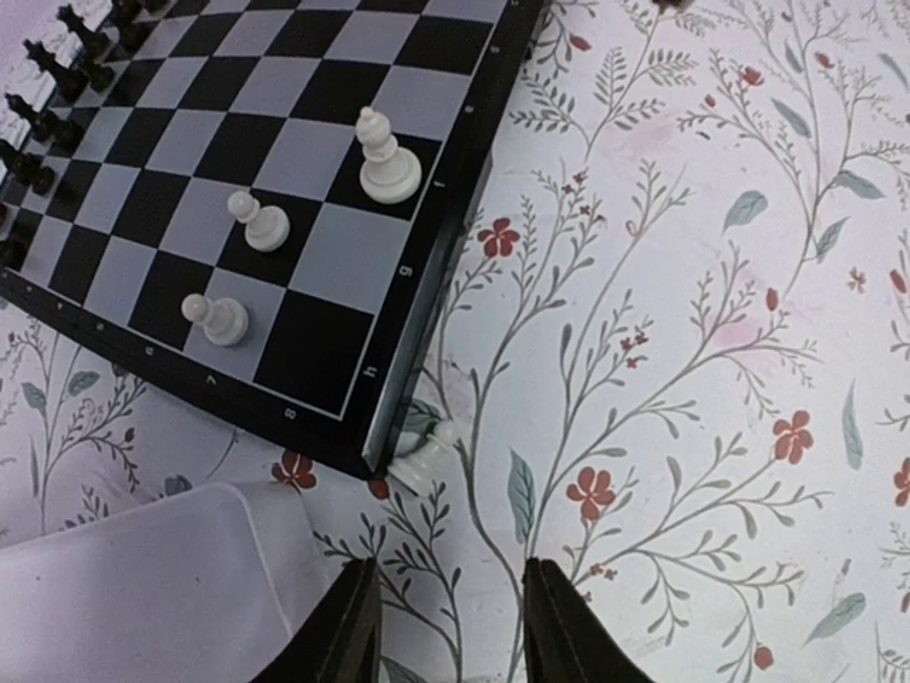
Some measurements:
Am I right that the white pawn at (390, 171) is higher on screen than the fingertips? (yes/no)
Yes.
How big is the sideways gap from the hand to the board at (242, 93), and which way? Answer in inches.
Looks like 3.5 in left.
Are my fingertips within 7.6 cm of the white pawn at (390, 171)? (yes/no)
No
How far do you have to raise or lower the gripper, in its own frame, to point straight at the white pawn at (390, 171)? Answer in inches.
The gripper should go 2.8 in up.
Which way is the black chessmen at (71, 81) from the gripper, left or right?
left
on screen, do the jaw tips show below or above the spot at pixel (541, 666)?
The jaw tips appear above the spot at pixel (541, 666) in the photo.
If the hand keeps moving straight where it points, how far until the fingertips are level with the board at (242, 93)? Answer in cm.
13.6 cm along the approach axis.
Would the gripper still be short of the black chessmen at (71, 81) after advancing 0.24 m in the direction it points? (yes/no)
No
